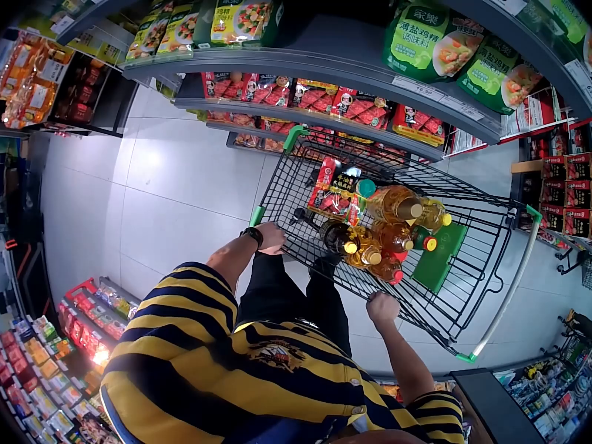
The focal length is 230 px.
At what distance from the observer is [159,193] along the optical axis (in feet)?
4.786

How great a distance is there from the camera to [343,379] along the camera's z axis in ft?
0.674

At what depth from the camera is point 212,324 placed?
0.701ft

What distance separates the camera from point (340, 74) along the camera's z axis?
367 mm

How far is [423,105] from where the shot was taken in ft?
1.207

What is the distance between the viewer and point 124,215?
147.0 cm

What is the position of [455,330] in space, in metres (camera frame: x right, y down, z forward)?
(0.493, 0.339, 0.520)

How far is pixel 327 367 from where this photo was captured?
0.730 ft

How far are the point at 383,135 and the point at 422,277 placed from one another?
0.526 meters

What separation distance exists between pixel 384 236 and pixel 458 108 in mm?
559

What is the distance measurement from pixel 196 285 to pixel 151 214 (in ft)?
5.142

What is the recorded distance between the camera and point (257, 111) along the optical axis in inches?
27.07

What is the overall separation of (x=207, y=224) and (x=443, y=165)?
159.0cm

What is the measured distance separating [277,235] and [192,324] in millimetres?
453

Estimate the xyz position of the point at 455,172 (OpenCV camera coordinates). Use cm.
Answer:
(106.8, -33.0, 123.1)

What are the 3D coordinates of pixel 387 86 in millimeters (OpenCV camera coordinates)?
(175, -259, 355)

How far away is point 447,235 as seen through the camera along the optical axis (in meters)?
0.690
